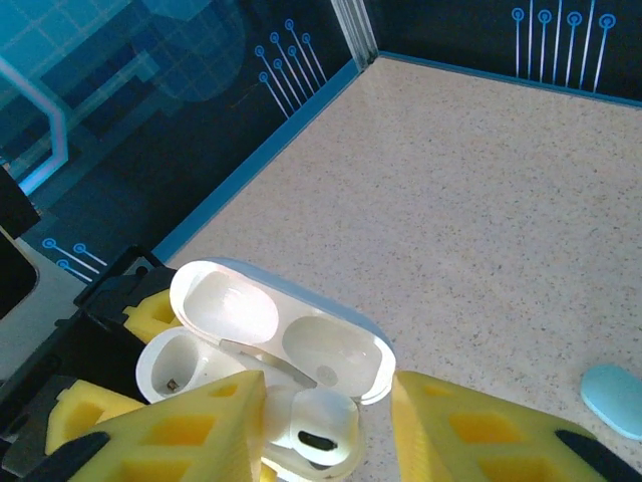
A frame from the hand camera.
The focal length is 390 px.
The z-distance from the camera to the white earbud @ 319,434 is 8 centimeters.
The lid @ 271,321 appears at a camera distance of 10 centimeters.
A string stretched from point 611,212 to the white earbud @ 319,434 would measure 46 centimeters.
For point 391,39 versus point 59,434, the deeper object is point 391,39.
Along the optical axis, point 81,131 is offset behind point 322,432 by 48 centimeters.
